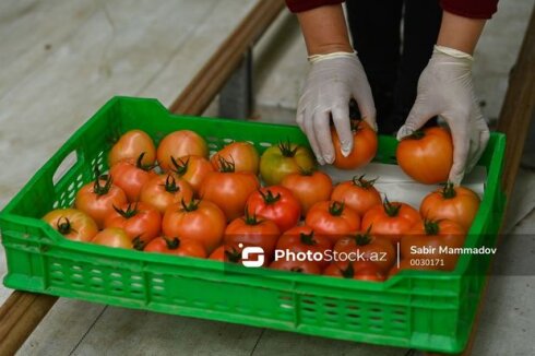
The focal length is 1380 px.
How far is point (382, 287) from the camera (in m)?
1.523
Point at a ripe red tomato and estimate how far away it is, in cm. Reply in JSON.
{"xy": [432, 244], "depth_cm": 162.4}
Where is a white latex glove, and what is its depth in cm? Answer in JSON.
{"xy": [451, 106], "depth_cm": 175.4}
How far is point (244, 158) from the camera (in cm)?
182.5
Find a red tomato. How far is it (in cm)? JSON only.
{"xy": [195, 222], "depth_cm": 168.2}
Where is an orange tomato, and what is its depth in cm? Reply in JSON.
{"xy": [427, 155], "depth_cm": 174.0}
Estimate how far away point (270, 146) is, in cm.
185.4
